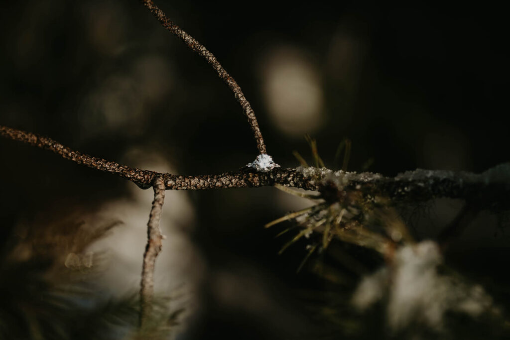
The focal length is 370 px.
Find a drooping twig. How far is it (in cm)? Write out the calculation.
Pixel: (151, 252)
Edges: (143, 325), (160, 176)
Size in pixels = √((160 - 143)² + (325 - 176)²) = 150 px
True size ≈ 5.0 cm
Depth = focal length × true size / size in pixels = 370 × 5.0 / 150 = 12.3 cm
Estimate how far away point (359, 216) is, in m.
0.14
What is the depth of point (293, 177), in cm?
15.1
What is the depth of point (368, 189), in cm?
14.0
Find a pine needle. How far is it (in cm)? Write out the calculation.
Pixel: (290, 216)
Edges: (264, 226), (316, 206)
Size in pixels = √((316 - 264)² + (226 - 206)²) = 56 px
True size ≈ 2.0 cm
Depth = focal length × true size / size in pixels = 370 × 2.0 / 56 = 13.2 cm
